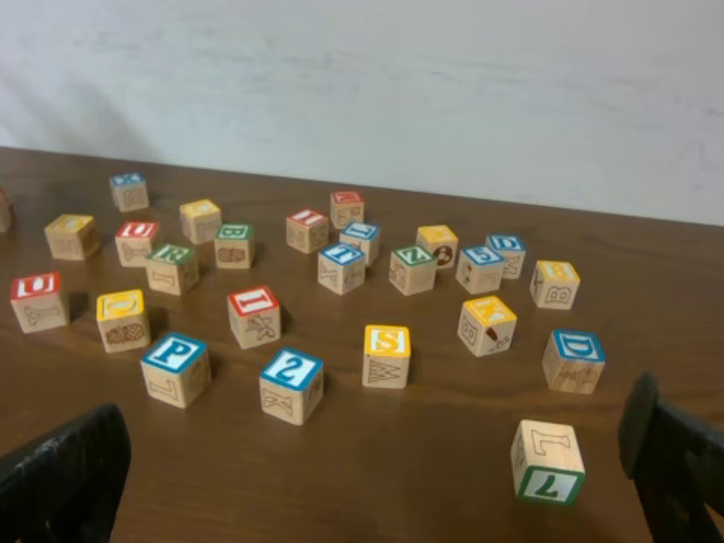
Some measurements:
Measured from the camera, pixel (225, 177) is 62.1 cm away.
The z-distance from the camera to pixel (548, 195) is 59.5 cm.
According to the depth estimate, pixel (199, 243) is 47.1 cm from the camera.
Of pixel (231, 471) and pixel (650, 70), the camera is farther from pixel (650, 70).
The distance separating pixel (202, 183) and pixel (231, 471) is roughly 41.5 cm.
